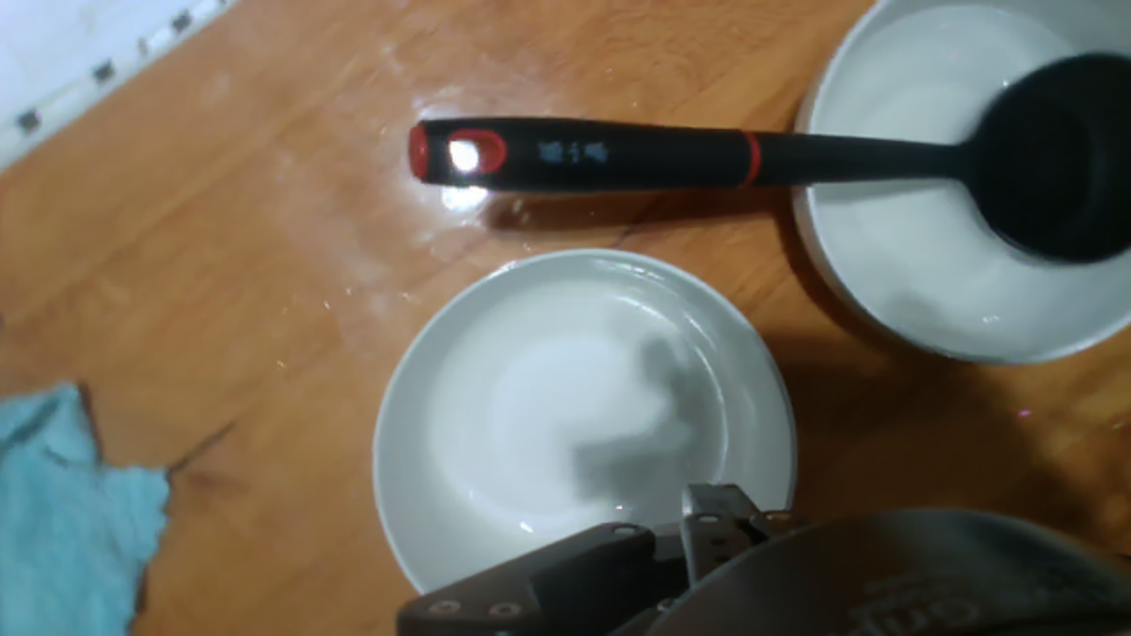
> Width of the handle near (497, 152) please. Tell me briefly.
The real width of the handle near (497, 152) is roughly 2.2 centimetres.
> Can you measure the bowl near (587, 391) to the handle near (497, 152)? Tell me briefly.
The real-world distance between the bowl near (587, 391) and the handle near (497, 152) is approximately 18.1 centimetres.
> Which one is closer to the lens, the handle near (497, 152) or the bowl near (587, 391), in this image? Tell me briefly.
Depth-wise, of the handle near (497, 152) and the bowl near (587, 391), the nearer is the handle.
